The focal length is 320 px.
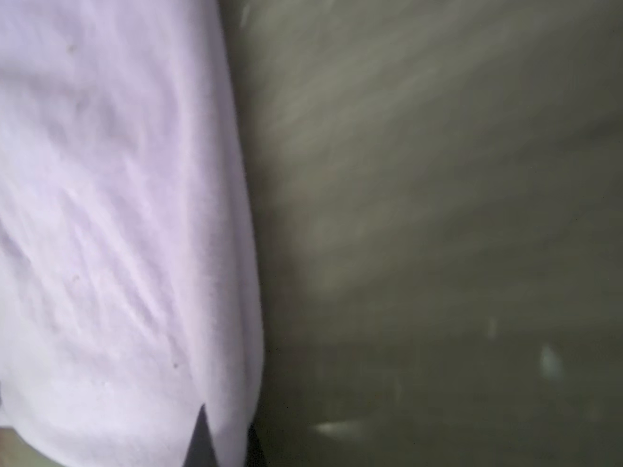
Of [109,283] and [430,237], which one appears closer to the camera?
[430,237]

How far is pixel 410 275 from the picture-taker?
0.07 meters

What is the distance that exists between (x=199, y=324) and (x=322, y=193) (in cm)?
4.7

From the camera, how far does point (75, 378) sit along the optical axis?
107 mm

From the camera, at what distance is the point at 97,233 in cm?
8.9

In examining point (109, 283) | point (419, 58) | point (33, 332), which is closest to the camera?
point (419, 58)

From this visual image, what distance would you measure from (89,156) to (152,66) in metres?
0.03

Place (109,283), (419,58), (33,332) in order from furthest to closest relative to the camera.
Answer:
(33,332), (109,283), (419,58)

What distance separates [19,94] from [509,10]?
0.448 feet

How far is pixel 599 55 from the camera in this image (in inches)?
2.34

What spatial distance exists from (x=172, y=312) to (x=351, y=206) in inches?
2.33

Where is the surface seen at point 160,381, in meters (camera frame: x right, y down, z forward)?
(-0.050, 0.046, 0.094)

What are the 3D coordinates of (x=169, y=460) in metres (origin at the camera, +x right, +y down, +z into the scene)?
(-0.050, 0.076, 0.100)

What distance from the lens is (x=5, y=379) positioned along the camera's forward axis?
0.471 feet

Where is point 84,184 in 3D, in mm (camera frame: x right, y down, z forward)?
(-70, -15, 87)

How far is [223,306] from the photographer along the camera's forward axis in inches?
3.25

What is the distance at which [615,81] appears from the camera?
0.194 ft

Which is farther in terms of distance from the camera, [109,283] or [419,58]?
[109,283]

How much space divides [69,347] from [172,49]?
10.7cm

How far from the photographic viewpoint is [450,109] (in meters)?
0.07

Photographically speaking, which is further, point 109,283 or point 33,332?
point 33,332

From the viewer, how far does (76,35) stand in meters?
0.08

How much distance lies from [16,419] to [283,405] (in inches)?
7.09
